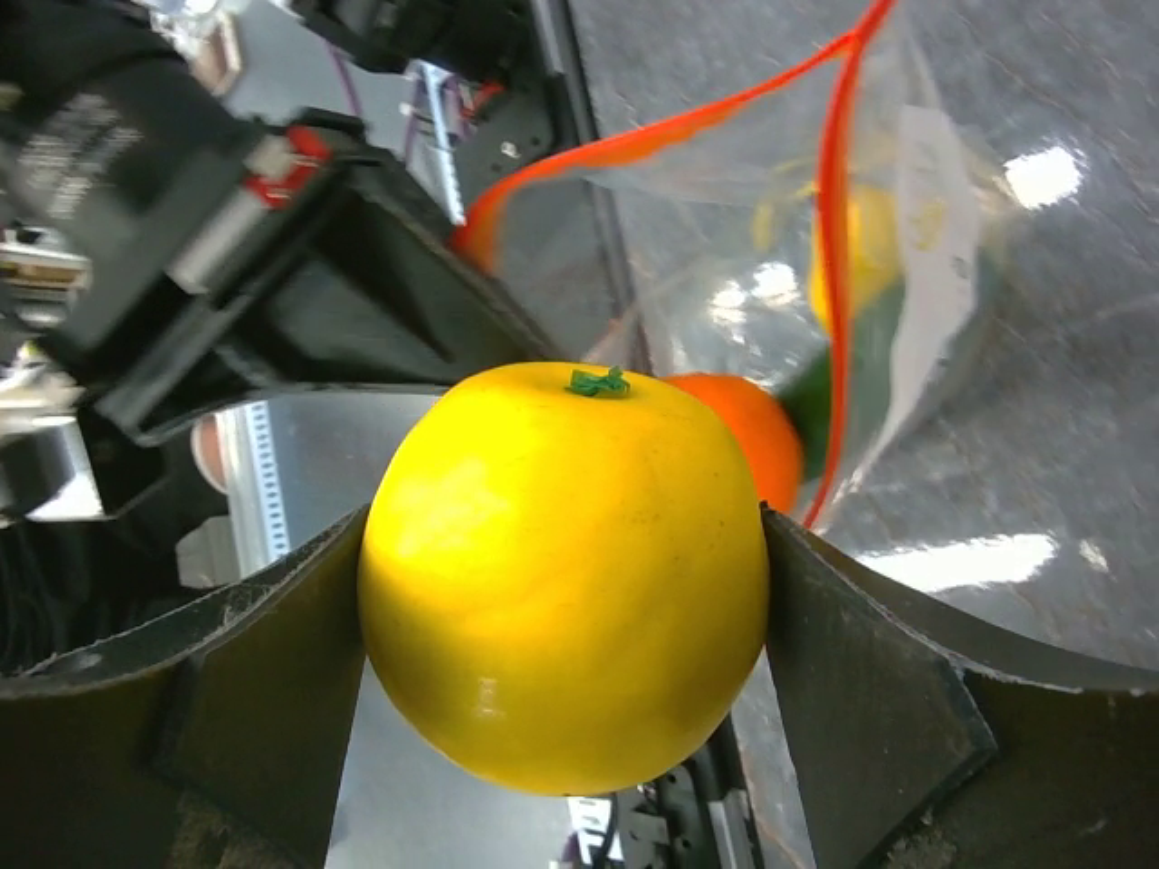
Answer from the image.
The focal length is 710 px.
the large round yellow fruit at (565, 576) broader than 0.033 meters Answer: Yes
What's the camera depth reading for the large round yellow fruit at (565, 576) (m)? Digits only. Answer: 0.103
